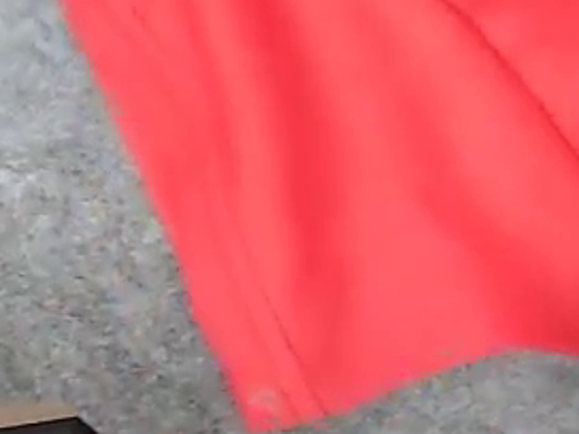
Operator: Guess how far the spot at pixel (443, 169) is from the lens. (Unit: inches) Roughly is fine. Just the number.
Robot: 8
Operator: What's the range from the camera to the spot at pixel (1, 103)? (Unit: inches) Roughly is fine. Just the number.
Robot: 8
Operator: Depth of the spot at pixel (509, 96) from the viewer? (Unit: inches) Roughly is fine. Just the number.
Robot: 8
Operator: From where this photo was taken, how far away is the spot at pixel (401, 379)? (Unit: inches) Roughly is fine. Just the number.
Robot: 8
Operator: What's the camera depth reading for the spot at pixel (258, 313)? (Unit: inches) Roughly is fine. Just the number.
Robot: 8
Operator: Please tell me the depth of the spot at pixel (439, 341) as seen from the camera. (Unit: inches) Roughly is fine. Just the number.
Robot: 8
